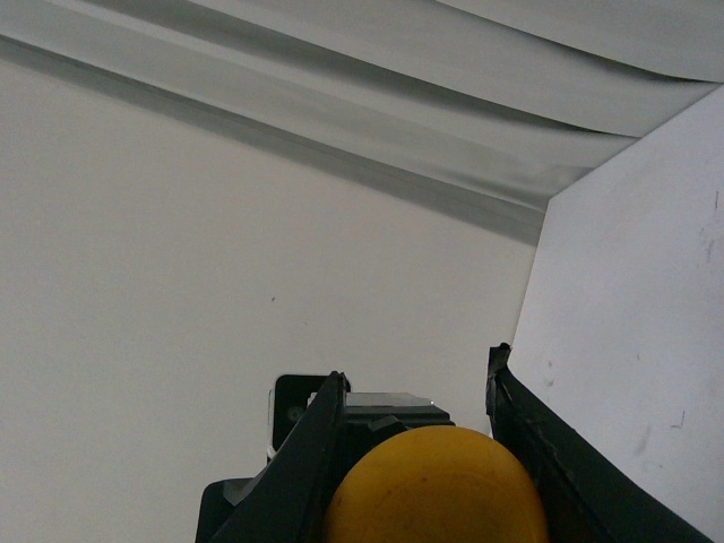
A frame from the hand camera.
Question: Tell me the distance from the viewpoint to the spot at (694, 474). (Unit: millimeters) Use a full sentence.
Answer: Relative to the camera, the spot at (694, 474) sits at a depth of 369 millimetres.

Question: which one closer to camera, the spot at (141, 336) or the spot at (706, 144)? Use a full sentence.
Answer: Between the spot at (141, 336) and the spot at (706, 144), the one more in the foreground is the spot at (706, 144).

Question: depth from camera for the spot at (301, 130)
(Unit: millimeters) Use a full sentence.
Answer: Looking through the camera, the spot at (301, 130) is about 796 millimetres away.

